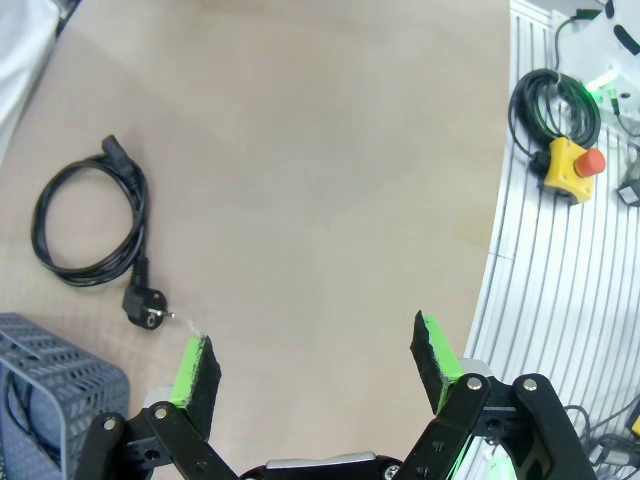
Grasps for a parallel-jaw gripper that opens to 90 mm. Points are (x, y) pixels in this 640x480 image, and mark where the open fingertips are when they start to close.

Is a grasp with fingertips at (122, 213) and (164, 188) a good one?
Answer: Yes

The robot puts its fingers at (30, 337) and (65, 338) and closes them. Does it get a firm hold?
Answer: No

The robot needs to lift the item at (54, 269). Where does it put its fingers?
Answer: [[81, 297], [86, 256]]

